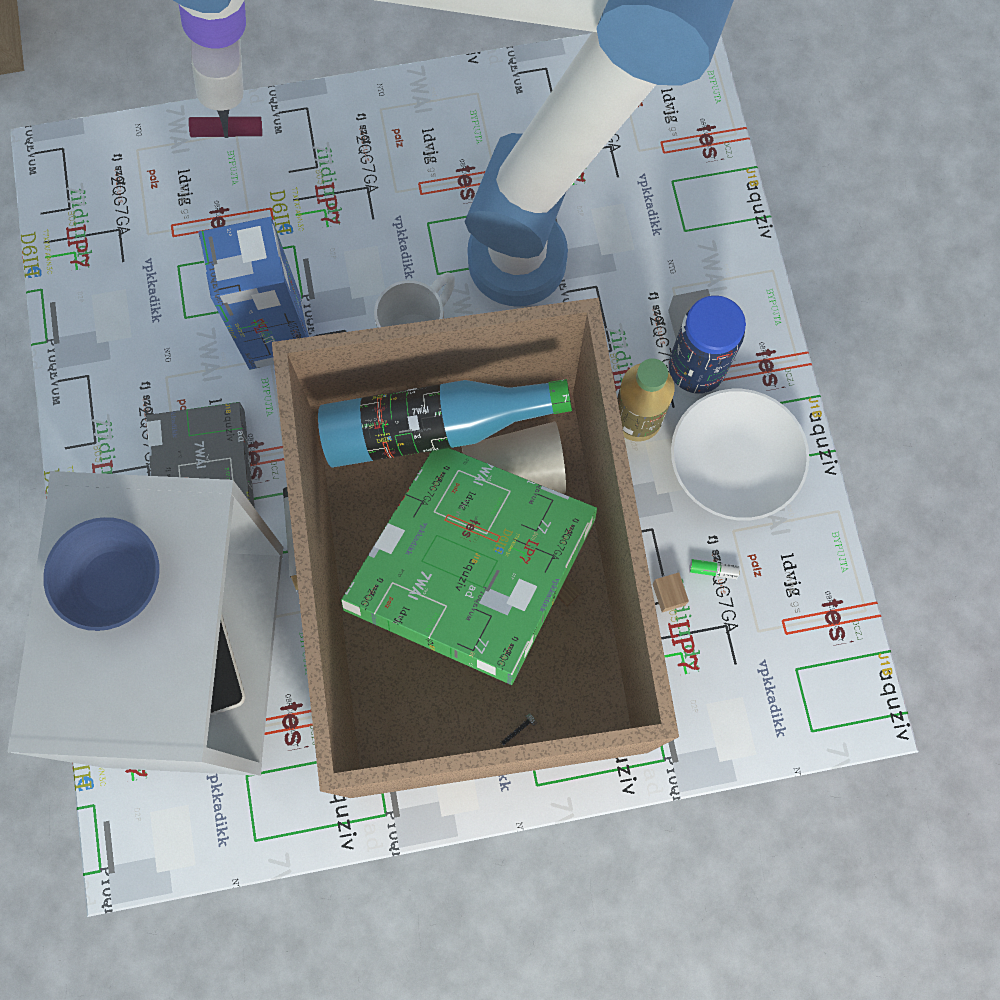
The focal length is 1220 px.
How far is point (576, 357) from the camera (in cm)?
122.0
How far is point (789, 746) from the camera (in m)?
1.23
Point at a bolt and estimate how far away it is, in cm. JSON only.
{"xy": [523, 725], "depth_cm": 122.3}
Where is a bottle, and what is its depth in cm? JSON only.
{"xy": [645, 399], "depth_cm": 121.1}
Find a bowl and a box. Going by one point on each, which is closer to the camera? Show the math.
Bowl: at (740, 454), depth ≈ 130.6 cm
Box: at (471, 562), depth ≈ 109.6 cm
Depths: 109.6 < 130.6
Closer: box
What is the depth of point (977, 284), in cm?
212.2
